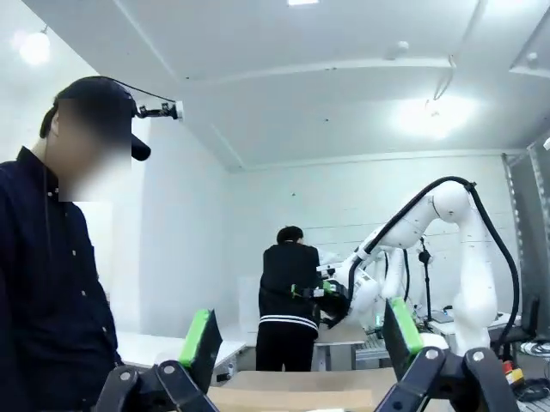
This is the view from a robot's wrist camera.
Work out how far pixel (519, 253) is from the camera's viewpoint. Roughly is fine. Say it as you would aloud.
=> two hundred ninety-eight centimetres
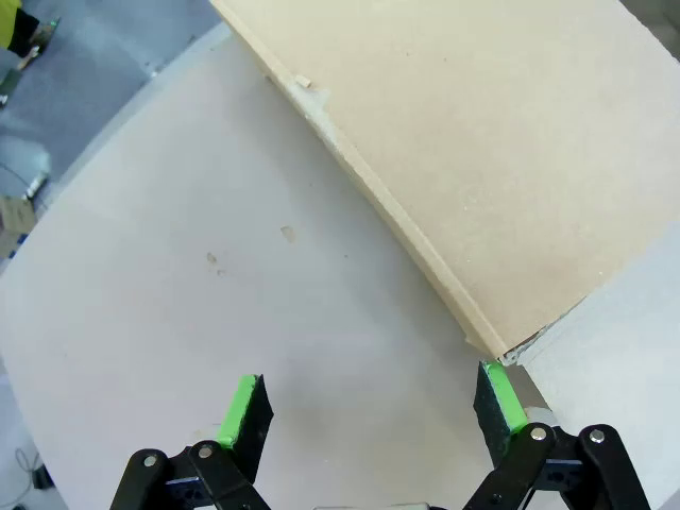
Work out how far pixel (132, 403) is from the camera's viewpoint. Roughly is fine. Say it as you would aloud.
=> twenty-seven centimetres
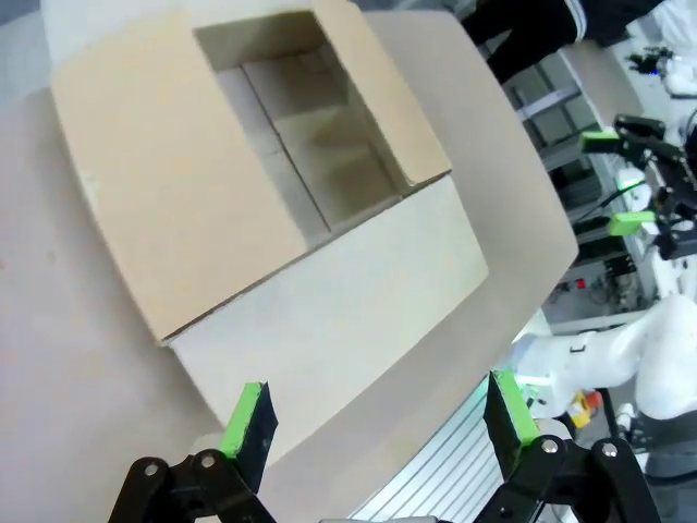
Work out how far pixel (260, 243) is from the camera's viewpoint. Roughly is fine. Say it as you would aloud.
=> twenty-eight centimetres
